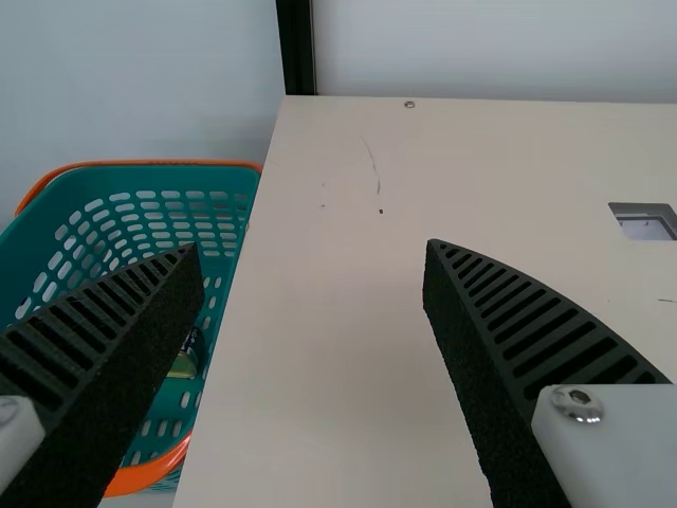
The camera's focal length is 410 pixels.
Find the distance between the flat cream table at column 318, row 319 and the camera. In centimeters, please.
32.8 cm.
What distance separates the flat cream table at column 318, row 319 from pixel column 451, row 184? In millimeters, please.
210 mm.
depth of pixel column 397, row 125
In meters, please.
0.508 m.
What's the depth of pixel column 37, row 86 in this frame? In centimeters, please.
62.1 cm.
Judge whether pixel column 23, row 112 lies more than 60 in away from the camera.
No.
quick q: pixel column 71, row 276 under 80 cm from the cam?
Yes.
